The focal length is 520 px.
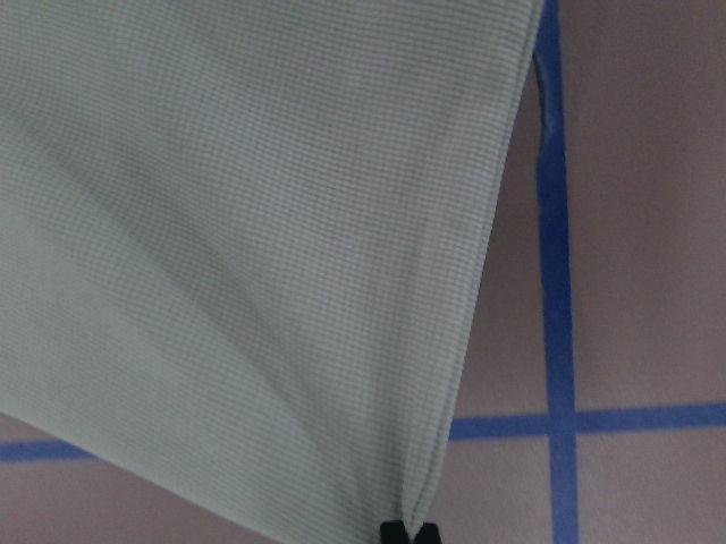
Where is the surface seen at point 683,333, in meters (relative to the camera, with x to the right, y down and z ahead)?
(0.115, 0.023, 0.188)

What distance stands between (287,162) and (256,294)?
4.6 centimetres

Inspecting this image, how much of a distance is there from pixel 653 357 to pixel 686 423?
30 mm

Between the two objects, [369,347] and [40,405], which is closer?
[369,347]

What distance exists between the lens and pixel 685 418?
0.195m

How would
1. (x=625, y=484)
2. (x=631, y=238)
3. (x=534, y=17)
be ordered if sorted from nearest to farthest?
(x=534, y=17) < (x=631, y=238) < (x=625, y=484)

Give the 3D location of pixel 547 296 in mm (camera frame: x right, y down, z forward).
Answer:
(67, 10, 192)

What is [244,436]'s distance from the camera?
0.177m

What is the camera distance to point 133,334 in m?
0.185

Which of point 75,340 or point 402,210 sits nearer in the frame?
point 402,210

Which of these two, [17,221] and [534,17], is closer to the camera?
[534,17]

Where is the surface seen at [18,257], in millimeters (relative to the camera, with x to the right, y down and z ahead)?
(-127, -5, 192)

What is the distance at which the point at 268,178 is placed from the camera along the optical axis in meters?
0.175

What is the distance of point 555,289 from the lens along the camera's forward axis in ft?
0.626

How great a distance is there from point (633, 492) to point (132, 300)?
20.2cm

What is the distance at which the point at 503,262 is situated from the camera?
191 mm

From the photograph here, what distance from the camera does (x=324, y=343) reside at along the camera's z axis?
0.564ft

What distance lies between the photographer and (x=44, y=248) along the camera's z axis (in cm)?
18.8

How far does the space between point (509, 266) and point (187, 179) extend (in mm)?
118

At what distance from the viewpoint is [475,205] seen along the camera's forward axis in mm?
161

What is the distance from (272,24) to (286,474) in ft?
0.488

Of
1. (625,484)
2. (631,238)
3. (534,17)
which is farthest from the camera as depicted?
(625,484)

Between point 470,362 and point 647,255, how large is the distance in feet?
0.240
